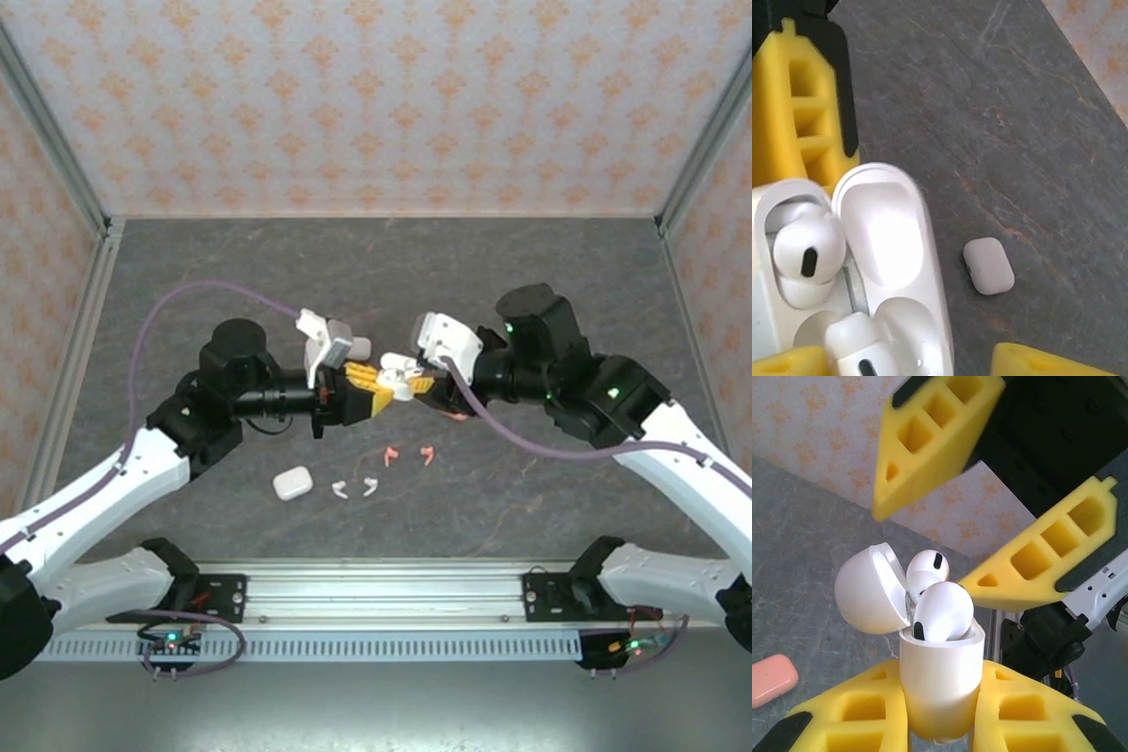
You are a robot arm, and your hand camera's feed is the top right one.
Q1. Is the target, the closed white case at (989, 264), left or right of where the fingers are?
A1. right

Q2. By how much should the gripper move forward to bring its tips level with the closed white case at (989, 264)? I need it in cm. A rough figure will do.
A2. 29

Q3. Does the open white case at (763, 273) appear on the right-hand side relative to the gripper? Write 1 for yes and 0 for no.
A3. 0

